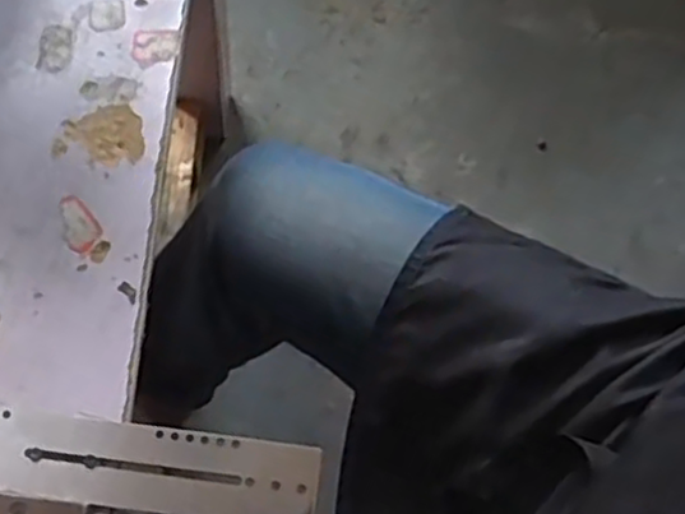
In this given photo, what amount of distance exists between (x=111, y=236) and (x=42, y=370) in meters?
0.10

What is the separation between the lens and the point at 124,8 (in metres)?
0.60

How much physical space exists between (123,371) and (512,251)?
0.925 ft

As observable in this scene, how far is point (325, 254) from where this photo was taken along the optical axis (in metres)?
0.61

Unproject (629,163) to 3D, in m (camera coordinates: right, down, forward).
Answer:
(0.414, -0.132, 1.387)

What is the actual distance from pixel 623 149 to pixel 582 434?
0.92 metres

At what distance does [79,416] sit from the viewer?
49.3 cm

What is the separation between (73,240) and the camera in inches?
21.06

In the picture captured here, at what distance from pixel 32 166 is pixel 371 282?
0.24 metres

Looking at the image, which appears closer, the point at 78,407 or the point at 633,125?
the point at 78,407

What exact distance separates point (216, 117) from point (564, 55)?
556mm

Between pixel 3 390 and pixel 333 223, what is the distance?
251 millimetres

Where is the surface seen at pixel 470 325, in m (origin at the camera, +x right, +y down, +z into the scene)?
(0.081, 0.046, 0.587)

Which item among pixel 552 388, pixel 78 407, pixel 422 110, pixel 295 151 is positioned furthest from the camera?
pixel 422 110

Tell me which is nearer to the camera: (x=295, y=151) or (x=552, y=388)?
(x=552, y=388)

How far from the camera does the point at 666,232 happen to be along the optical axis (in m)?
1.34

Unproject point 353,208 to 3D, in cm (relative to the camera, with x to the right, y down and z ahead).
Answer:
(0.6, -3.3, 62.4)

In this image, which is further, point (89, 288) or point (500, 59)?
point (500, 59)

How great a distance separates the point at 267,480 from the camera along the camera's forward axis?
48.6cm

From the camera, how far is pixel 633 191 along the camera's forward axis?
4.495 ft

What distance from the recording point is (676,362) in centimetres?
57.4

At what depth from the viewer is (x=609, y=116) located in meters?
1.41

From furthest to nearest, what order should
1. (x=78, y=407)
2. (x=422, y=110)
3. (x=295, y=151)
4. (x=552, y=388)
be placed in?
(x=422, y=110), (x=295, y=151), (x=552, y=388), (x=78, y=407)
